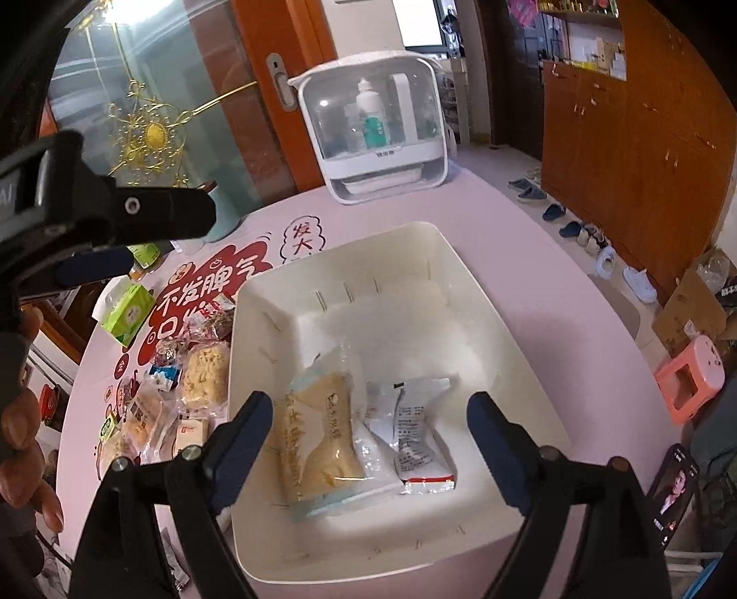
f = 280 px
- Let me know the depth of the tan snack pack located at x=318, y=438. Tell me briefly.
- About 21.1 cm.
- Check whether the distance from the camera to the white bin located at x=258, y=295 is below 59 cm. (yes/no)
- Yes
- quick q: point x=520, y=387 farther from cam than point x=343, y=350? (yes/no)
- No
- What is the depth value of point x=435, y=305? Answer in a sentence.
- That's 33.9 cm.
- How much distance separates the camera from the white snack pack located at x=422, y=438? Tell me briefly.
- Depth: 20.9 cm.
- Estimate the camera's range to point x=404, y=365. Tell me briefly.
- Looks like 30.0 cm.
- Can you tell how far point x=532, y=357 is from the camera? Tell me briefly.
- Depth: 27.0 cm.
